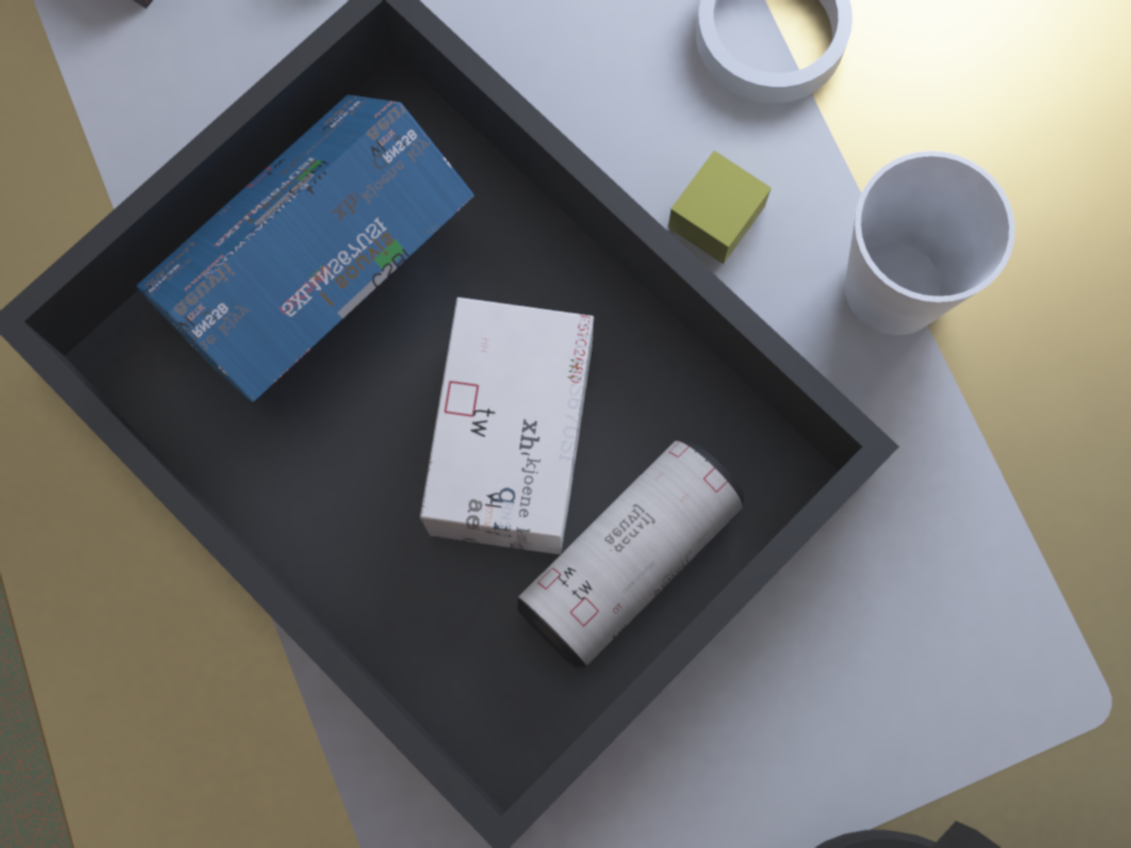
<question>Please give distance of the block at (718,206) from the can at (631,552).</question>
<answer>21.5 centimeters.</answer>
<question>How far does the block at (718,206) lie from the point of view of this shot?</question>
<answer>92.7 centimeters.</answer>
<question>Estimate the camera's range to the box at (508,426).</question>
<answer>86.2 centimeters.</answer>
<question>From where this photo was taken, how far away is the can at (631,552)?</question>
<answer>85.8 centimeters.</answer>
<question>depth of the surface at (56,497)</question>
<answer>92.3 centimeters.</answer>
